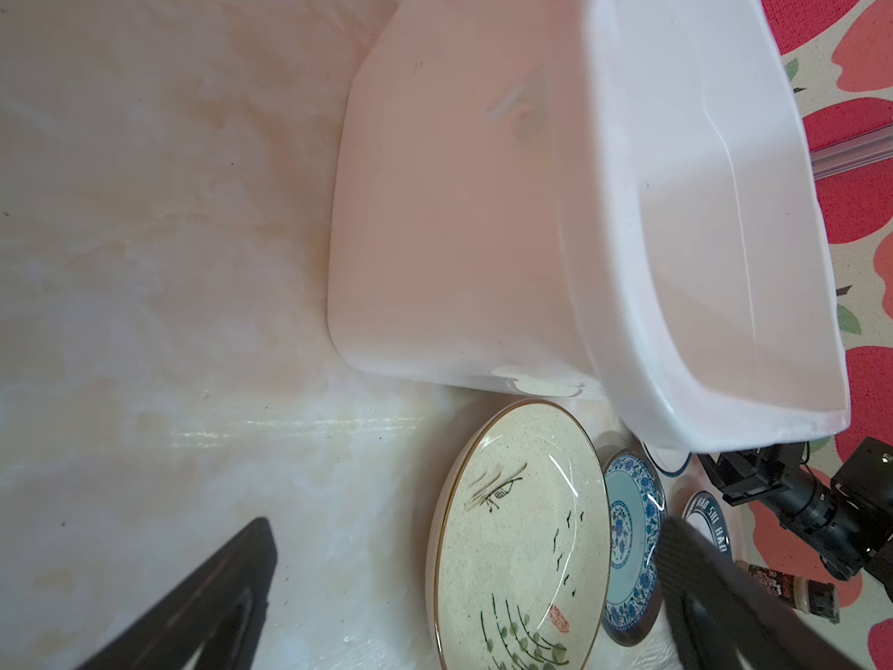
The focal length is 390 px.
### Looking down the gripper's axis, how far ahead of the tips is the cream plate located at (517, 565)? Measure in centimeters. Round it.
11 cm

### From the wrist cam's point of view, where is the cream plate located at (517, 565) relative to the gripper's aim, horizontally and vertically? Measure in centimeters. Round it.
right: 3 cm and down: 18 cm

